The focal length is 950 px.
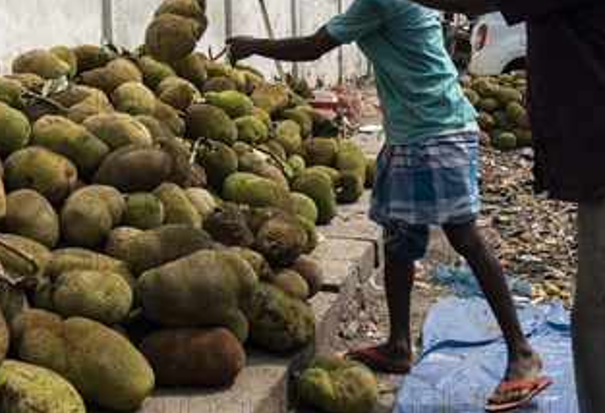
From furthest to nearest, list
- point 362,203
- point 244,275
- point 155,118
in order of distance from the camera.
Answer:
point 362,203 > point 155,118 > point 244,275

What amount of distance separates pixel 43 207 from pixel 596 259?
187 centimetres

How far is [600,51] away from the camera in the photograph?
2541mm

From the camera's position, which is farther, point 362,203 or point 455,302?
point 362,203

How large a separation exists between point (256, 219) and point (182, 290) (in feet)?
3.42

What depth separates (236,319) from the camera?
3451mm

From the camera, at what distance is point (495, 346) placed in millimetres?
4254

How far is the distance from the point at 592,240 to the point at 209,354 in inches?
49.6

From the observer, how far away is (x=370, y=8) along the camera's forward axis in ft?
12.2

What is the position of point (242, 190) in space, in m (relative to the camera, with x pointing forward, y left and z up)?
(4.48, 0.28, 0.08)

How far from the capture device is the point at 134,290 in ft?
10.6

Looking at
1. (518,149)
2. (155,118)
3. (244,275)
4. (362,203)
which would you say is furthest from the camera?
(518,149)

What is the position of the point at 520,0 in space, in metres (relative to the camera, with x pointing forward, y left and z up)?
(2.44, -0.55, 0.52)

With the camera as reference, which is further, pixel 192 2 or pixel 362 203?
pixel 362 203

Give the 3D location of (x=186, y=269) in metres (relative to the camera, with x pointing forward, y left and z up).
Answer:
(3.17, 0.39, -0.21)

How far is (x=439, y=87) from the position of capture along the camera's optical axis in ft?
12.6

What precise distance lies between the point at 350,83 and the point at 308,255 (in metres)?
12.8

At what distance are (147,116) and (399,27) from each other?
127 centimetres

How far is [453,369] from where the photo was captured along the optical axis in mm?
3999

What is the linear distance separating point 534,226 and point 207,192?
10.4ft

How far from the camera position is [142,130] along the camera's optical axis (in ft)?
13.3

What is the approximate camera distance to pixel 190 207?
12.6ft

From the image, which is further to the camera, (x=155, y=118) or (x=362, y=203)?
(x=362, y=203)
